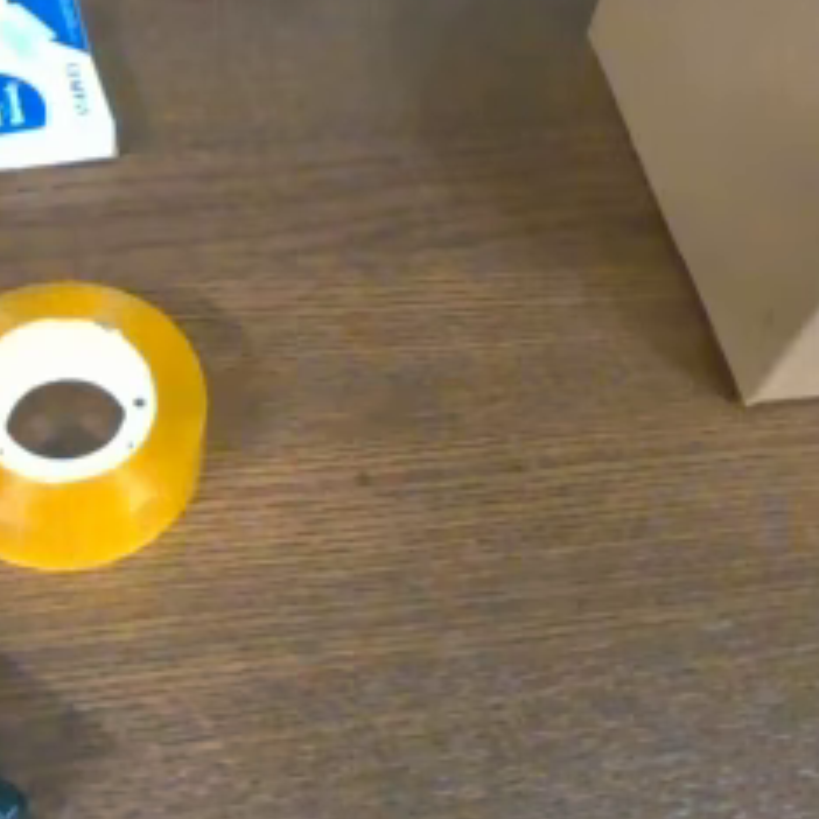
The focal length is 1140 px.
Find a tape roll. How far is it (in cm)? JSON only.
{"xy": [64, 512], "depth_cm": 20.7}
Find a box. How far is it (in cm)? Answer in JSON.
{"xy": [26, 43], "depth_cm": 27.7}
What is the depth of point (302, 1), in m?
0.331
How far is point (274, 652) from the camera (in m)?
0.215
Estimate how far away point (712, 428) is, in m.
0.262
